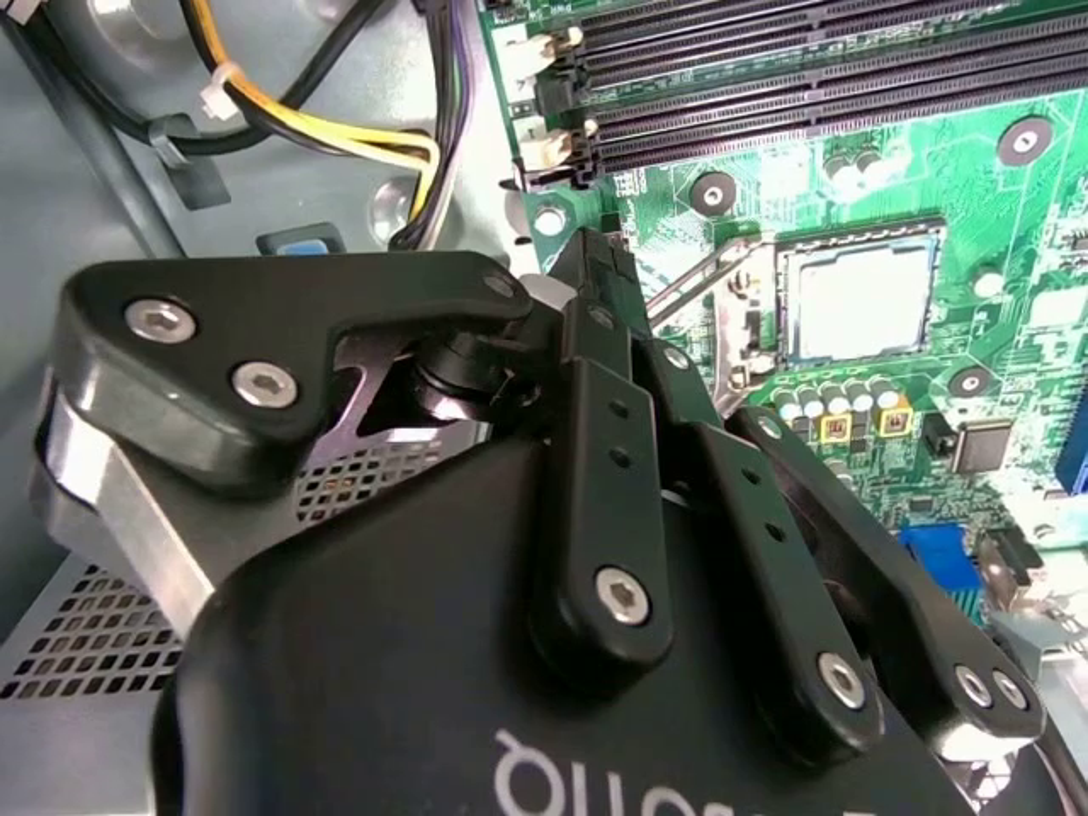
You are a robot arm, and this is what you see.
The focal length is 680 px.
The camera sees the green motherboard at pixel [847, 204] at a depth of 17.7cm.
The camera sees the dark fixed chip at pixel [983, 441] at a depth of 22.3cm.
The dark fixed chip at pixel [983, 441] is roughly 1.7cm across.
